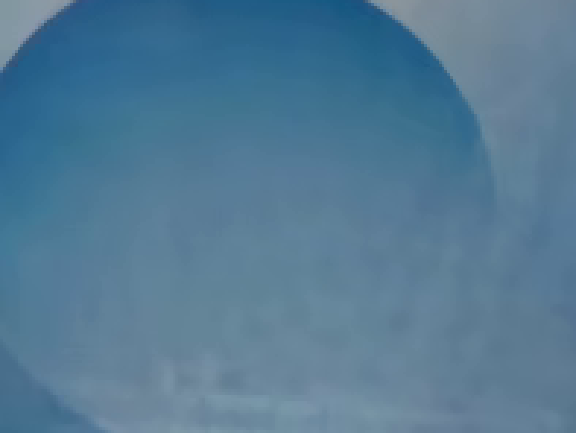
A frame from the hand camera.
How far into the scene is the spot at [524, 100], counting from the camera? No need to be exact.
About 8 cm.
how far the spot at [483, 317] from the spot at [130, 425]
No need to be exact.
Around 3 cm.
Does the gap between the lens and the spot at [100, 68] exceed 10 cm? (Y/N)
N
